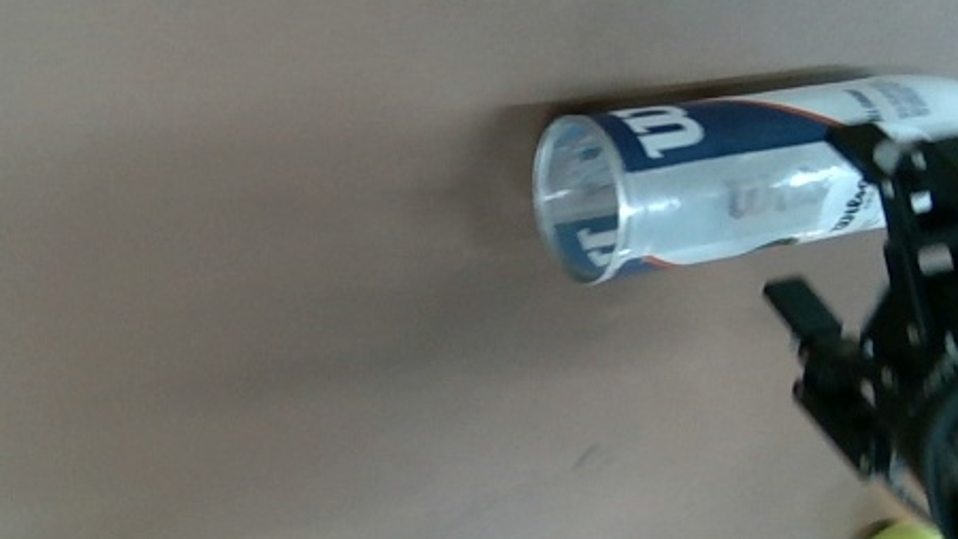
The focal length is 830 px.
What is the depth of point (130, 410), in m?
0.392
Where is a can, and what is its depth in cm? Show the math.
Pixel: (733, 184)
Endpoints: (752, 95), (772, 245)
Size in the image = √((772 − 752)² + (245 − 95)²) = 151 px
Actual size ≈ 6.8 cm
Distance = focal length × actual size / size in the image = 830 × 6.8 / 151 = 37.4 cm
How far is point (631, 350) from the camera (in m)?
0.483
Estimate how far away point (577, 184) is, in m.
0.389
